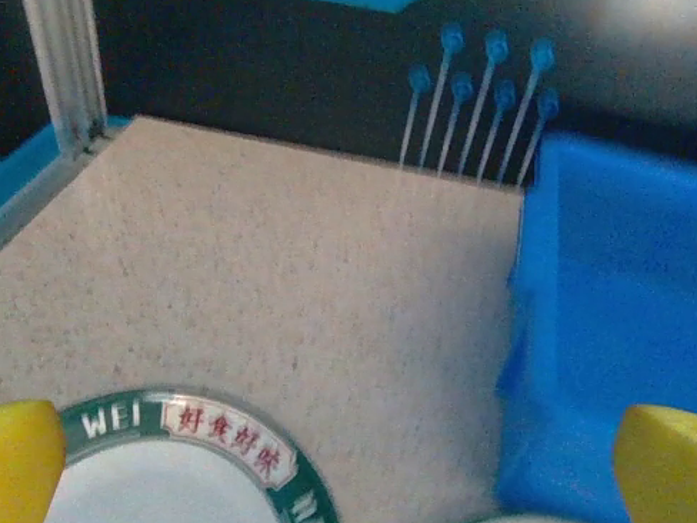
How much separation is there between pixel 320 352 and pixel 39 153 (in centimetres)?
34.2

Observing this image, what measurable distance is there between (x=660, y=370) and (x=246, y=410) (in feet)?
0.87

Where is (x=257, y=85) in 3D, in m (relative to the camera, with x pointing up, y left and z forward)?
(0.162, 0.083, 0.499)

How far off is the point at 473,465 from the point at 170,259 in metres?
0.24

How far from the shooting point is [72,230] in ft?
1.31

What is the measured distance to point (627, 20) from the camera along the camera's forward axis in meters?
0.42

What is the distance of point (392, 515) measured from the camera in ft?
0.92

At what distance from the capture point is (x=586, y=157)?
0.39 meters

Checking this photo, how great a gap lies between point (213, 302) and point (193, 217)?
91 mm

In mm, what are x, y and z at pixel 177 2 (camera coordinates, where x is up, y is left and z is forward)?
(224, 148, 462)

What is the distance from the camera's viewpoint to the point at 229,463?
0.29 m

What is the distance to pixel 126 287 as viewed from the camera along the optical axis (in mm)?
366

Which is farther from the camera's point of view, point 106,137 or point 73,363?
point 106,137

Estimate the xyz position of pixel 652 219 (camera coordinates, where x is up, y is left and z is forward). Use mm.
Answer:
(30, -215, 399)

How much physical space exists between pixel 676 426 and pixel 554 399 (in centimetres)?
15.0

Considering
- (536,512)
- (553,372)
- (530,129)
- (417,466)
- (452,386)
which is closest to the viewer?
(553,372)

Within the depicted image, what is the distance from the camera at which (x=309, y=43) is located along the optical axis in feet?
1.53

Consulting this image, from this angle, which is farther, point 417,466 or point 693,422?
point 417,466

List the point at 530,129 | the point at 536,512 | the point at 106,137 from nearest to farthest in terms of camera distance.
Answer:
the point at 536,512
the point at 530,129
the point at 106,137

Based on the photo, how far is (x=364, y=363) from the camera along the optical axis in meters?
0.35

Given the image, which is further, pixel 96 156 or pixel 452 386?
pixel 96 156

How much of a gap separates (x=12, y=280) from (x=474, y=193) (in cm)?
37.3

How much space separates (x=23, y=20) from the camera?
44.6 centimetres
